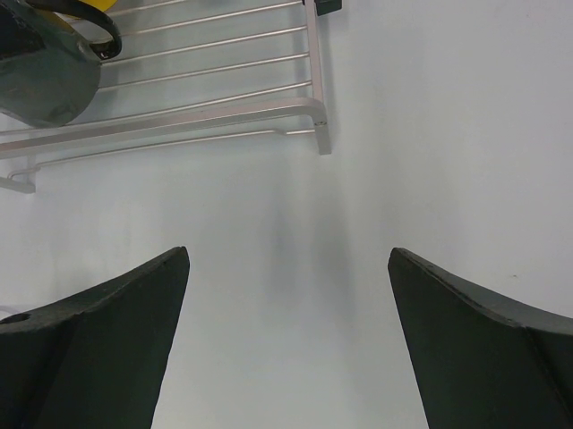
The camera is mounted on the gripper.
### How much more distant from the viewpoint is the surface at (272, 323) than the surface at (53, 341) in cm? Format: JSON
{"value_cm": 22.5}

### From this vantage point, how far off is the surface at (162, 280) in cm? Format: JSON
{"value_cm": 12.1}

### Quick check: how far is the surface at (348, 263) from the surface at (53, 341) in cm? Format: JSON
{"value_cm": 24.0}

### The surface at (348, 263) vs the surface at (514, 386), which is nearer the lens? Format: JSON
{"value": "surface at (514, 386)"}

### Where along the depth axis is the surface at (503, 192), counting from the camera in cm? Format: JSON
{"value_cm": 27.5}

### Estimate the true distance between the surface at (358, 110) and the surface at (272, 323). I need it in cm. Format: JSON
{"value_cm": 19.6}

